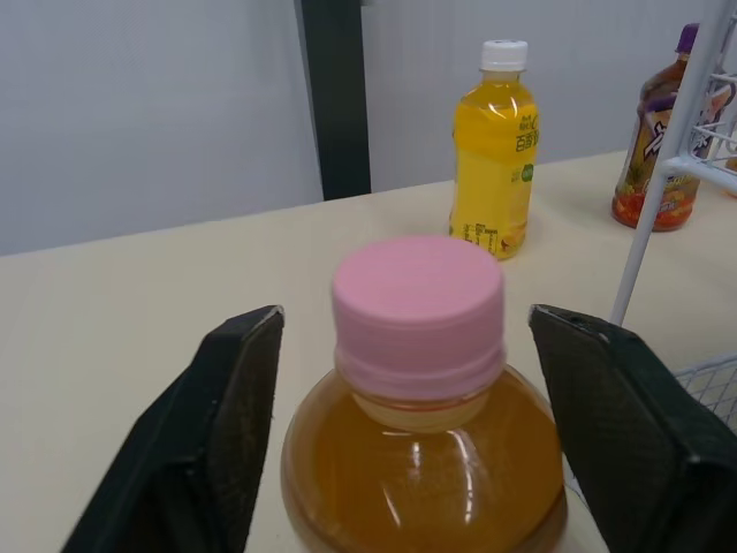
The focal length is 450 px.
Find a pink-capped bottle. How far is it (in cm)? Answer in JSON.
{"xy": [422, 346], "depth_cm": 6.9}
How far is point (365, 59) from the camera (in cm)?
57.0
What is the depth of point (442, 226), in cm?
42.3
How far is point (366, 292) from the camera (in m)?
0.07
